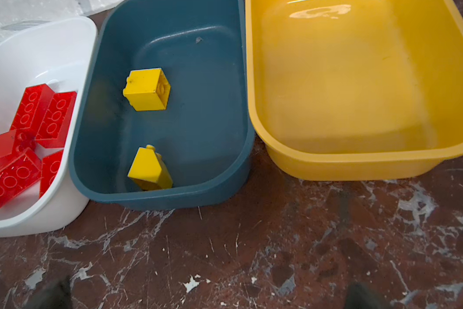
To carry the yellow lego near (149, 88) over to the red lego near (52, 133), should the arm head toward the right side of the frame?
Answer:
no
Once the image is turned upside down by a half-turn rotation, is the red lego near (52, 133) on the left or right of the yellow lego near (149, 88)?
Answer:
right
